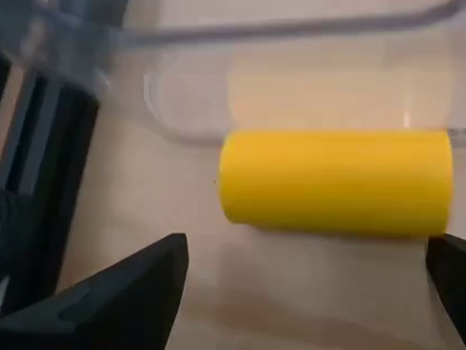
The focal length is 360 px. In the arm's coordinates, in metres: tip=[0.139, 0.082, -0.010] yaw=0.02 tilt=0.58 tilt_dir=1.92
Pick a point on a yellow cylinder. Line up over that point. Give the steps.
Yellow cylinder: at (335, 184)
Spot straight below the gripper: (307, 252)
Offset right in the picture ≈ 0.010 m
Offset up in the picture ≈ 0.016 m
Picture right, in the arm's axes = (cos(yaw), sin(yaw)) = (cos(0.02), sin(0.02)) = (1.000, 0.020)
Picture up, in the arm's axes = (-sin(yaw), cos(yaw)) = (-0.020, 1.000)
Move = offset right × picture right + offset up × picture up = 0.010 × (1.000, 0.020) + 0.016 × (-0.020, 1.000) = (0.010, 0.016) m
Goal = tip + move = (0.139, 0.082) + (0.010, 0.016) = (0.149, 0.098) m
Distance to move = √(0.010² + 0.016²) = 0.019 m
Lined up to begin with (within 0.02 m)? 0.019 < 0.02, so yes
